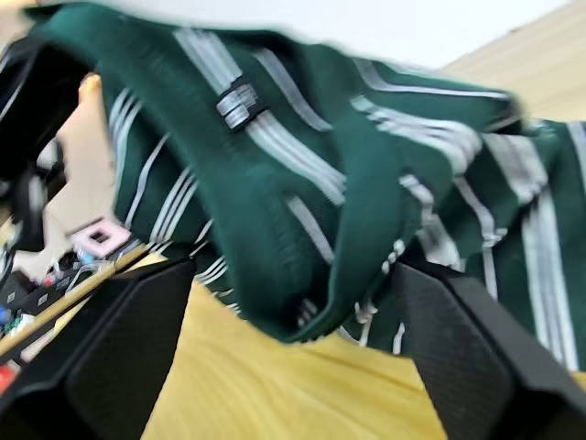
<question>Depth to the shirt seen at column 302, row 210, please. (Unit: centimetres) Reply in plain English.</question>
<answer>The shirt seen at column 302, row 210 sits 10.5 centimetres from the camera.</answer>
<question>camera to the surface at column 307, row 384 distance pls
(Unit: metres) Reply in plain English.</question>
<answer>The z-distance from the camera to the surface at column 307, row 384 is 0.147 metres.</answer>
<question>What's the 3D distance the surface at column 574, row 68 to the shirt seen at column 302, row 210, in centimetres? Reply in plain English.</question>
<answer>Measured in 3D, the distance from the surface at column 574, row 68 to the shirt seen at column 302, row 210 is 35.9 centimetres.</answer>
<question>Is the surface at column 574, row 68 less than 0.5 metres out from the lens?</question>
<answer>Yes</answer>
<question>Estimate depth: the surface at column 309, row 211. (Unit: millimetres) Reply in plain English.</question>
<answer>The range from the camera to the surface at column 309, row 211 is 106 millimetres.</answer>
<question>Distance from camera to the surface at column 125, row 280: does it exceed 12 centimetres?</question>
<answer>No</answer>
